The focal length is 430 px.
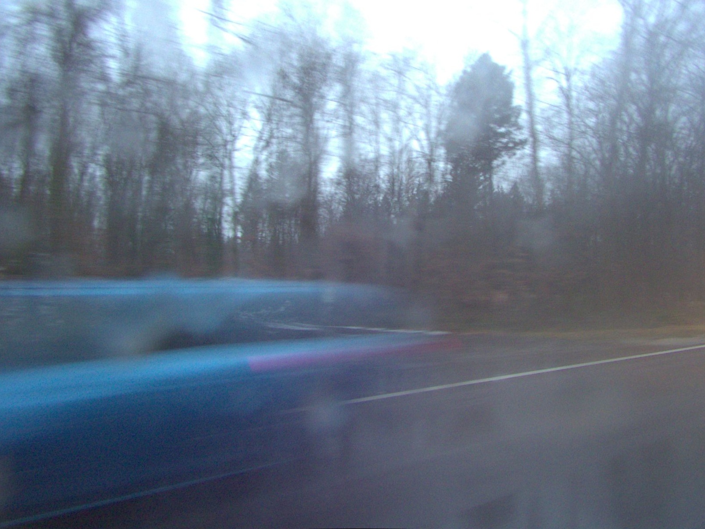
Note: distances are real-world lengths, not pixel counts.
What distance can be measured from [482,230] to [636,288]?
30.6 feet

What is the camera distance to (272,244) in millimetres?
46141

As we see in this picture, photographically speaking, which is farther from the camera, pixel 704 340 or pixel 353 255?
pixel 353 255

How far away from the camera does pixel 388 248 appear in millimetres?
38120

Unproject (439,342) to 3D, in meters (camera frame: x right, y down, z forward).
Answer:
(0.72, 0.62, 3.57)

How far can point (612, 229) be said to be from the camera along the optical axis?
22.6m

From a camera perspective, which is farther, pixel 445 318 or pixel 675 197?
pixel 675 197

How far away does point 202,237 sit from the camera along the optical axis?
59.2 feet

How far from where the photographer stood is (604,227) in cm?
2299

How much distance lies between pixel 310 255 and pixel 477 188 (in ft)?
36.0

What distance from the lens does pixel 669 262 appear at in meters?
24.5

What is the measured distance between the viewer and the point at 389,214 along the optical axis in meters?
38.2

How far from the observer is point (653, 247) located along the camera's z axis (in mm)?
24764

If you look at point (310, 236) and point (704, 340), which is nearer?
point (704, 340)

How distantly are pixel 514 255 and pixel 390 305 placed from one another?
879 inches

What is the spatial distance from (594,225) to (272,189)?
1751 cm

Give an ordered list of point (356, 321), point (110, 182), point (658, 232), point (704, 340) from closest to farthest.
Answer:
point (356, 321), point (704, 340), point (658, 232), point (110, 182)

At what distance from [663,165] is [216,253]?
918 inches

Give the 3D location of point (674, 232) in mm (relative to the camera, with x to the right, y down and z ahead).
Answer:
(17171, -1666, 22807)

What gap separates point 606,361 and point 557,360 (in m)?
1.09

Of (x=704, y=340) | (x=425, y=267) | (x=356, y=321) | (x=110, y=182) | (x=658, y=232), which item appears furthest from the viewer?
(x=425, y=267)

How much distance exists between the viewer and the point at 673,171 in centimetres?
1843

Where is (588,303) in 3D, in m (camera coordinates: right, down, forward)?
(12.14, 1.94, 22.13)
